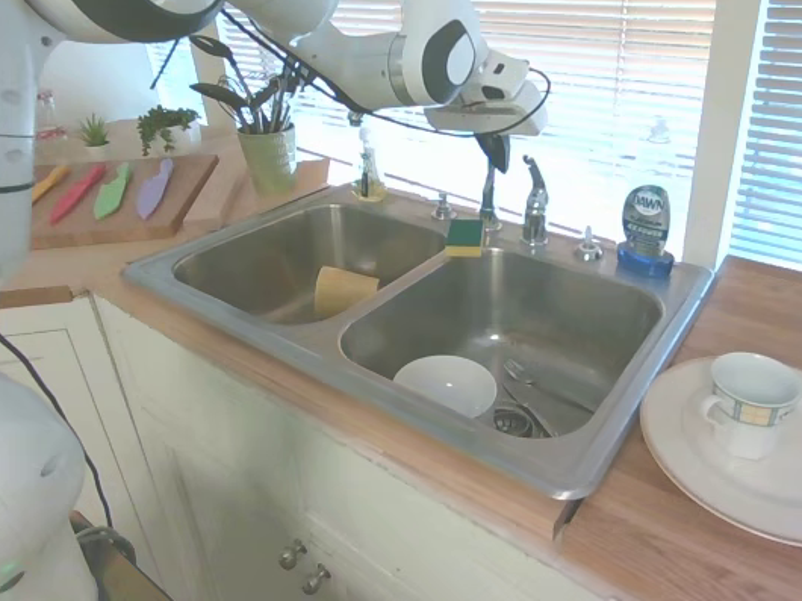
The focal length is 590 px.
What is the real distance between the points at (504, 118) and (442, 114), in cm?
11.1
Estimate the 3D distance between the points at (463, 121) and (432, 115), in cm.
5.8
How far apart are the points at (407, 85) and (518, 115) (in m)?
0.190
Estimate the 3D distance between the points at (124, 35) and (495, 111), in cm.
54.6
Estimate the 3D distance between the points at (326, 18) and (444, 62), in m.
0.178
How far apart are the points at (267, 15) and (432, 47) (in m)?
0.217
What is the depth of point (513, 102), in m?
0.804
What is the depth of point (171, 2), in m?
0.356
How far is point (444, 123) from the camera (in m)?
0.926
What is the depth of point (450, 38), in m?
0.701
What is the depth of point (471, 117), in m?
0.882
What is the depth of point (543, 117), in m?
0.842
